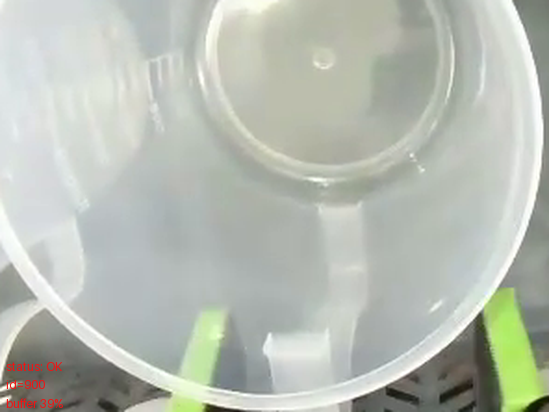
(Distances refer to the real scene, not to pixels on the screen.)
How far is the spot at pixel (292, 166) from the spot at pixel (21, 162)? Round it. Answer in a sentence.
The real-world distance between the spot at pixel (292, 166) and the spot at pixel (21, 162) is approximately 11 cm.

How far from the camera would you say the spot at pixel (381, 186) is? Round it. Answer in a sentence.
The depth of the spot at pixel (381, 186) is 21 cm.

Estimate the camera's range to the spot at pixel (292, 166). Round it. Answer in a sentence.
Measured from the camera, the spot at pixel (292, 166) is 22 cm away.

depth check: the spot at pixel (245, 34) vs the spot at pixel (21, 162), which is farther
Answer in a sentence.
Of the spot at pixel (245, 34) and the spot at pixel (21, 162), the more distant from the viewpoint is the spot at pixel (245, 34).

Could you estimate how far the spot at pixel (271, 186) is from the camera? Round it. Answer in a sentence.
The spot at pixel (271, 186) sits 22 cm from the camera.

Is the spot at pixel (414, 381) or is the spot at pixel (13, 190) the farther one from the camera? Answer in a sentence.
Given the spot at pixel (414, 381) and the spot at pixel (13, 190), the farther one from the lens is the spot at pixel (414, 381).

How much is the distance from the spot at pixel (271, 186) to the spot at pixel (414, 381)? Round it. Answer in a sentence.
The distance separating the spot at pixel (271, 186) and the spot at pixel (414, 381) is roughly 8 cm.

